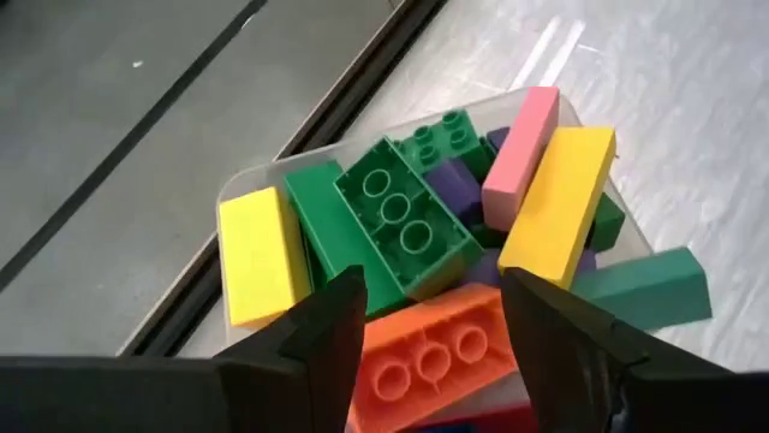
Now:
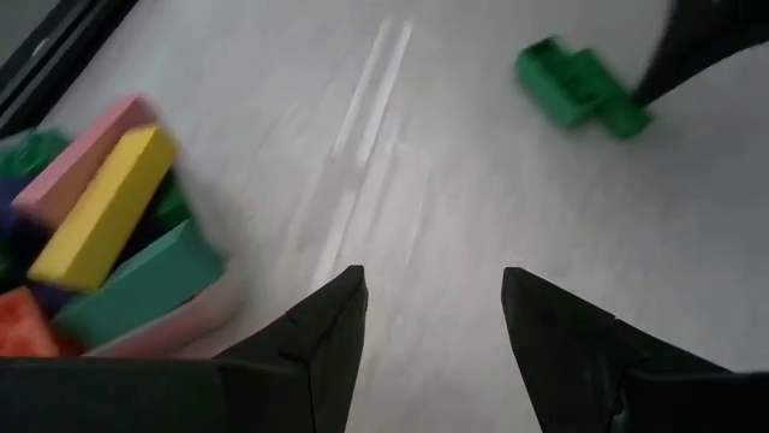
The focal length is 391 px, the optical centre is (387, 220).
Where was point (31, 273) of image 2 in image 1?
[506, 268]
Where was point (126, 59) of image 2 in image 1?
[447, 46]
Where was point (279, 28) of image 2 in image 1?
[610, 28]
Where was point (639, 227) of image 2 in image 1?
out of view
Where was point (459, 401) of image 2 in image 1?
out of view
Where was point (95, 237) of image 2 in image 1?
[574, 243]
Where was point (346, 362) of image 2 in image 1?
on the gripper
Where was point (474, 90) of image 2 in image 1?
out of view
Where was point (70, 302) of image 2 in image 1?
hidden
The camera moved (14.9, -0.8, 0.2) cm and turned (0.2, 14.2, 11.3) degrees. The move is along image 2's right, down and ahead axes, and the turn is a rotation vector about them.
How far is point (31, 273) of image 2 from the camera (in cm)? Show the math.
Same point in image 1: (506, 268)
Lens distortion: small
With the camera's turn undone = (506, 268) rotated by (-0.2, -14.2, -11.3) degrees = (413, 253)
Parallax in x = 413 - 31 = 382 px
Pixels from centre = 413 - 387 = 26 px
Depth = (focal length * move right - pixels from centre * move ahead) / parallax = (391 * 14.9 - 26 * 0.2) / 382 = (5825.9 - 5.2) / 382 = 5820.7 / 382 = 15.2 cm
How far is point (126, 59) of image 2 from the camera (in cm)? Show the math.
Same point in image 1: (447, 46)
Lens distortion: small
With the camera's turn undone = (447, 46) rotated by (-0.2, -14.2, -11.3) degrees = (315, 48)
Parallax in x = 315 - 126 = 189 px
Pixels from centre = 315 - 387 = -72 px
Depth = (focal length * move right - pixels from centre * move ahead) / parallax = (391 * 14.9 - (-72) * 0.2) / 189 = (5825.9 - (-14.4)) / 189 = 5840.3 / 189 = 30.9 cm
